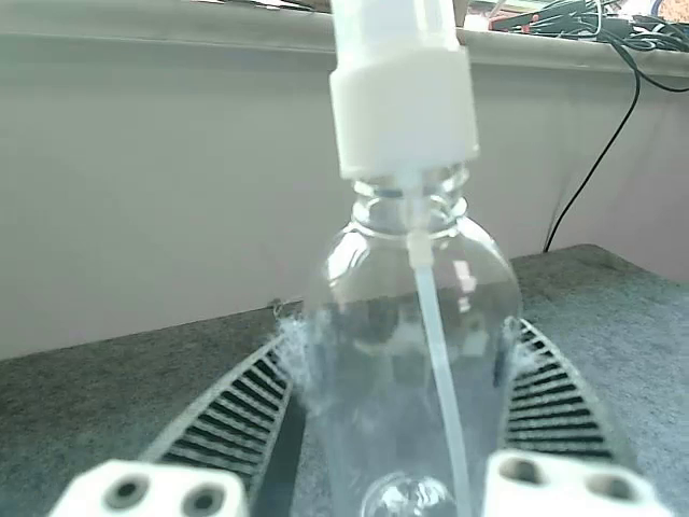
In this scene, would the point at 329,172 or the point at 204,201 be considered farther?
the point at 329,172

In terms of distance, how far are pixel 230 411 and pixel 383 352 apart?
0.032 m

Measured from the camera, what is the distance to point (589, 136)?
0.621 metres

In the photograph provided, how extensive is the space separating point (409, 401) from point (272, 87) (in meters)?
0.356

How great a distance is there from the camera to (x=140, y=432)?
1.072 feet

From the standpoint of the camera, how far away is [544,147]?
23.24 inches

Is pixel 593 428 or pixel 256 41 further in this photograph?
pixel 256 41

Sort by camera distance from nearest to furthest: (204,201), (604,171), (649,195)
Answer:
(204,201) → (604,171) → (649,195)

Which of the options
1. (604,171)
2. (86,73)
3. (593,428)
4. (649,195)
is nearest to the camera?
(593,428)

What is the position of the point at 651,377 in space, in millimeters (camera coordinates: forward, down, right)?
(419, 103, 264)

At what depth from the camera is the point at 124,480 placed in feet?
0.257

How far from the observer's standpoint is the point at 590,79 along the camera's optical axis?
0.580 m

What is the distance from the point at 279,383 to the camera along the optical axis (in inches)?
4.19

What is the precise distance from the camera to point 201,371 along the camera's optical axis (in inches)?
15.39

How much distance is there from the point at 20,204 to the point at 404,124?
35.1cm

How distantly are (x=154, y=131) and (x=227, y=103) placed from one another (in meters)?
0.061

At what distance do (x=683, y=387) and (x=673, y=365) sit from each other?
0.114ft

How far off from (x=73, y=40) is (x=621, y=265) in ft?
2.185

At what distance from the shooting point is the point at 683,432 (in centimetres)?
35.5

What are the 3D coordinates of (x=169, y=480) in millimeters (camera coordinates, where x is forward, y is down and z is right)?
(77, 35, -28)

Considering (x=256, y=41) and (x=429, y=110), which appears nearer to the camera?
(x=429, y=110)

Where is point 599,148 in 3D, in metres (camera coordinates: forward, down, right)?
(0.638, -0.143, 0.333)

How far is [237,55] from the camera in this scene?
38.1 cm
